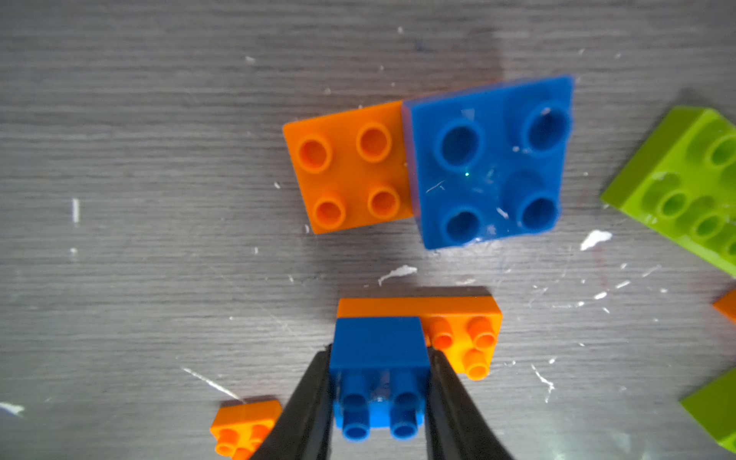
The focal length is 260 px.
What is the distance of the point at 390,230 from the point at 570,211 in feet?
0.201

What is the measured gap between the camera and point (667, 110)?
7.4 centimetres

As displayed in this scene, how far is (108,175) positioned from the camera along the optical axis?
3.05 inches

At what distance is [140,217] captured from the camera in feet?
0.273

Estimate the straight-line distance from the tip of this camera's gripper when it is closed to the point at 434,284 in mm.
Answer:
37

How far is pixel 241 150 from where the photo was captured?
7.6cm

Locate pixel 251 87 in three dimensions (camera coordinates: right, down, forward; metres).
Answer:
(-0.033, -0.034, 0.069)

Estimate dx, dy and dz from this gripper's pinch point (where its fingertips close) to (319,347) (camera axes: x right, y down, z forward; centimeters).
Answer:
(-2.3, 0.0, 1.5)

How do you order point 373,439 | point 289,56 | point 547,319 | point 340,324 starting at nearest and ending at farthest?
point 289,56 → point 340,324 → point 547,319 → point 373,439

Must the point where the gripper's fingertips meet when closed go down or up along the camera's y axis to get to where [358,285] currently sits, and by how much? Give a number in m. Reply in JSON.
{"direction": "up", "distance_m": 0.028}

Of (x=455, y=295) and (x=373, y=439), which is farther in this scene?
(x=373, y=439)

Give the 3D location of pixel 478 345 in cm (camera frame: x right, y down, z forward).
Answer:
(3.7, 4.1, 9.1)

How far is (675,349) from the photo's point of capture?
119 mm

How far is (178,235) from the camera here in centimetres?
8.6

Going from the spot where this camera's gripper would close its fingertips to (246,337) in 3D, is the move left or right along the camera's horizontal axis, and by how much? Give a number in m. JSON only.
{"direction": "left", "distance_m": 0.053}

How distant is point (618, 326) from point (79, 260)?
0.696 feet

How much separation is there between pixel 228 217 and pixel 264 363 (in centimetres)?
6.7

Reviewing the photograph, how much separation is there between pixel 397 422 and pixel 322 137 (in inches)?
3.05

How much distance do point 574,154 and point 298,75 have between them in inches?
3.30

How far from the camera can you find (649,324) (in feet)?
0.366

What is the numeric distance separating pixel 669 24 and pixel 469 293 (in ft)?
0.296

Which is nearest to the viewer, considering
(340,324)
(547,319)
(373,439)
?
(340,324)

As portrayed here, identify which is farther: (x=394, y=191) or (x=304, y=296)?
(x=304, y=296)

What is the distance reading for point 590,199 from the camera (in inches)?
3.37

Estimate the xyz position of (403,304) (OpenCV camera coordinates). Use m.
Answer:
(0.012, 0.029, 0.096)

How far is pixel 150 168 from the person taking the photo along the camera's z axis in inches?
3.03

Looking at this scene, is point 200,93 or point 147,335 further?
point 147,335
